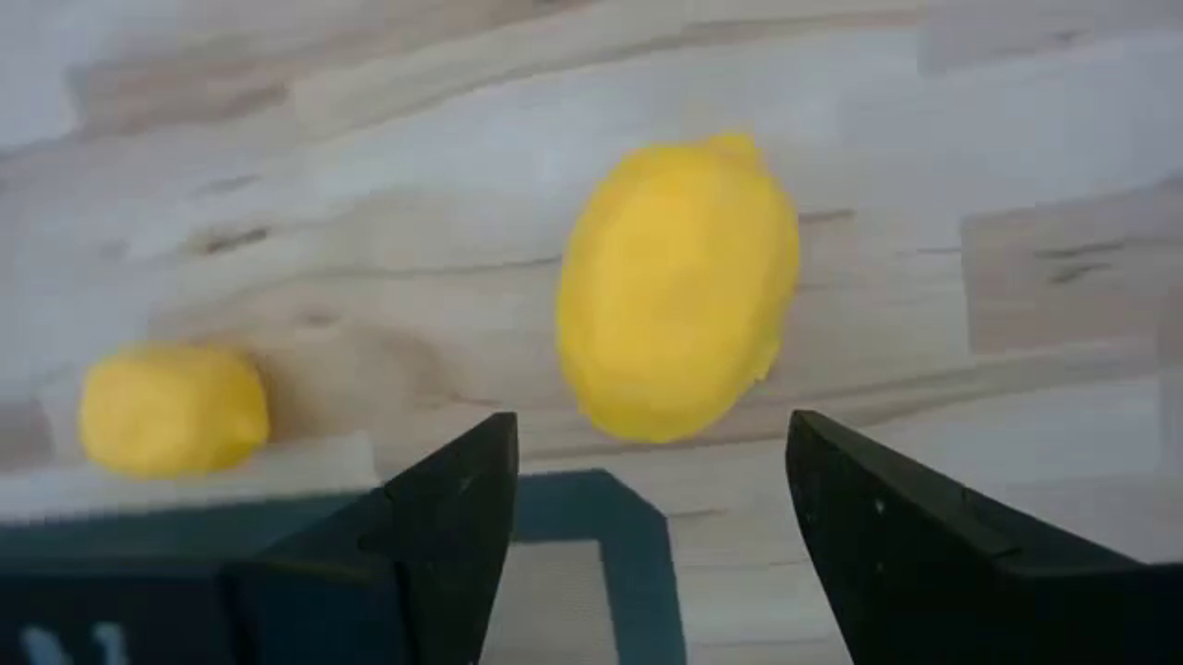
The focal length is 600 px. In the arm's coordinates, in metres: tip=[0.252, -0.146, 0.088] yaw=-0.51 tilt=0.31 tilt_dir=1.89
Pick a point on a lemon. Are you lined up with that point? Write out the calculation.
Lemon: at (675, 289)
Going straight down, the gripper lands at: (681, 383)
Offset right in the image ≈ -0.001 m
Offset up in the image ≈ 0.025 m
Image right, in the arm's axes = (cos(yaw), sin(yaw)) = (cos(-0.51), sin(-0.51)) = (0.873, -0.488)
Image up, in the arm's axes = (-sin(yaw), cos(yaw)) = (0.488, 0.873)
Move = offset right × image right + offset up × image up = -0.001 × (0.873, -0.488) + 0.025 × (0.488, 0.873) = (0.011, 0.022) m
Goal = tip + move = (0.252, -0.146) + (0.011, 0.022) = (0.263, -0.124) m
Distance to move = √(0.011² + 0.022²) = 0.025 m
Lined up (within 0.02 m)? 0.025 ≥ 0.02, so no
